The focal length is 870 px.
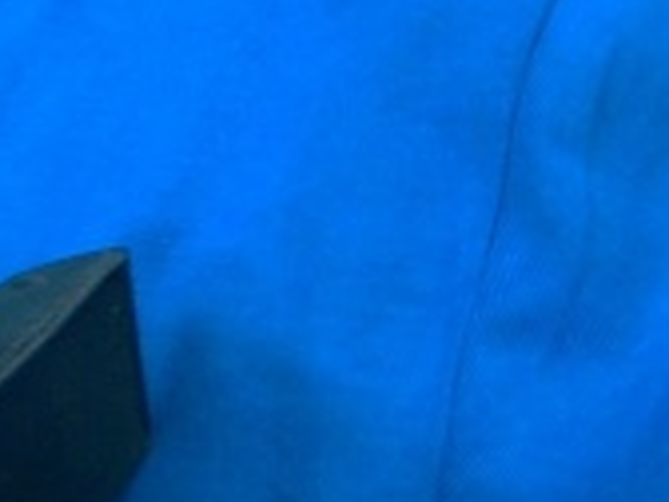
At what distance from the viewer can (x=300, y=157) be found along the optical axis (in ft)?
0.320

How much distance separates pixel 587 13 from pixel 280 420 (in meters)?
0.056

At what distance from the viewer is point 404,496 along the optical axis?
0.082 m

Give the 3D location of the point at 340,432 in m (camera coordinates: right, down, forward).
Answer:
(0.001, 0.017, 0.085)

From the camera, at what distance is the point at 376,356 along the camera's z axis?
0.287ft

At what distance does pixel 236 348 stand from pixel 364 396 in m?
0.014

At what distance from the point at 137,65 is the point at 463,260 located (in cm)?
4.6

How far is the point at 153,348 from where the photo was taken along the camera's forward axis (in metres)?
0.093

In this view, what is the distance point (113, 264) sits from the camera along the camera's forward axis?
0.085 meters

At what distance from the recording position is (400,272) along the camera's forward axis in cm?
9.1

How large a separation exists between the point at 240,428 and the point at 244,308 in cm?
1.2

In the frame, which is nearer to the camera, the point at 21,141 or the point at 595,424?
the point at 595,424

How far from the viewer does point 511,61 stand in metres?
0.097

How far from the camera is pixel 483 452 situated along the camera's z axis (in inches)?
3.20

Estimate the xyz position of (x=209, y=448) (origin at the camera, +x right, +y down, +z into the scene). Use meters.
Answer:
(-0.012, 0.019, 0.088)

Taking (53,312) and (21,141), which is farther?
(21,141)

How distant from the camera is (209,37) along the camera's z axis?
10.7 cm

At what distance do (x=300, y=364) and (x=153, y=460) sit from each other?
0.055 ft

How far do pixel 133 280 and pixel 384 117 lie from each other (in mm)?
32

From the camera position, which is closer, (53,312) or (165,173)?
(53,312)

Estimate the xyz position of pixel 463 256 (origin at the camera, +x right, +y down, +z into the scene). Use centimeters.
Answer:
(1.4, 0.1, 9.0)
